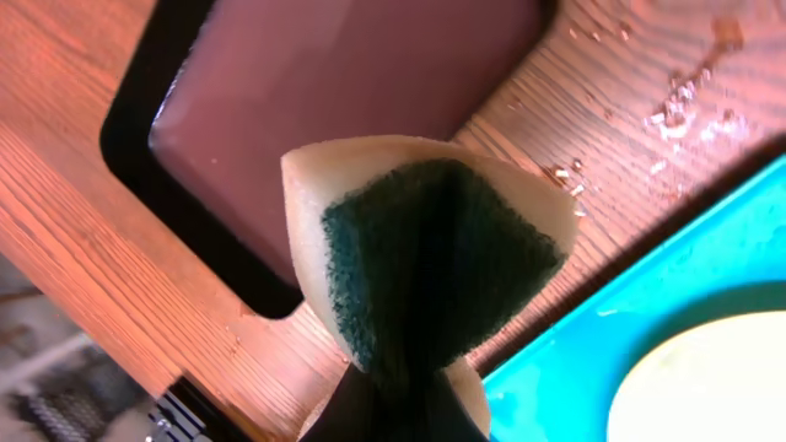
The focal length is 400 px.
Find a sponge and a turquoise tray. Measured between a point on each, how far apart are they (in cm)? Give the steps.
Sponge: pixel (432, 232), depth ~ 7.3 cm
Turquoise tray: pixel (710, 276), depth ~ 22.4 cm
Difference across the image ~ 17.4 cm
Depth difference = 22.4 - 7.3 = 15.1 cm
Total distance = sqrt(difference across the image**2 + depth difference**2) = sqrt(17.4**2 + 15.1**2) = 23.0 cm
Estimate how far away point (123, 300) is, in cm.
38.1
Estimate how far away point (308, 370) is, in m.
0.338
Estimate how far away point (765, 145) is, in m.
0.201
